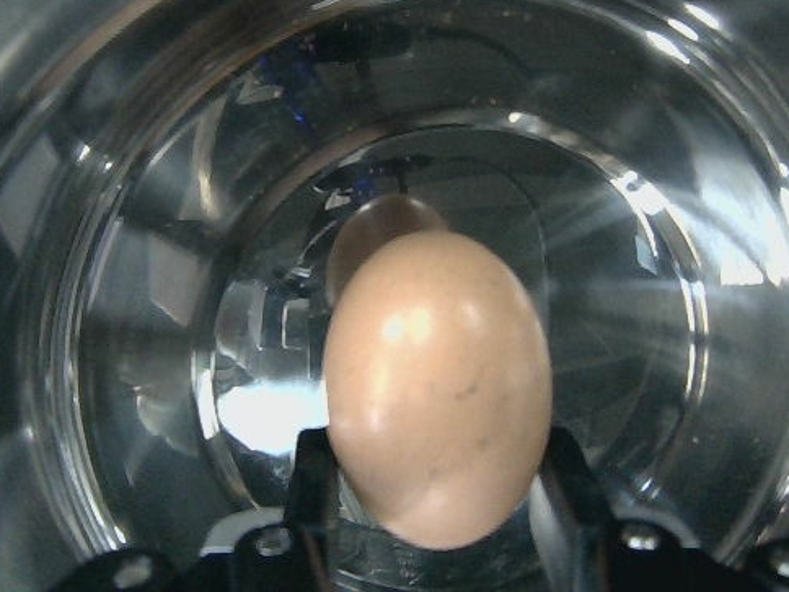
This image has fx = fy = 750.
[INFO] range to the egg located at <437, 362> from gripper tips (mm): 43
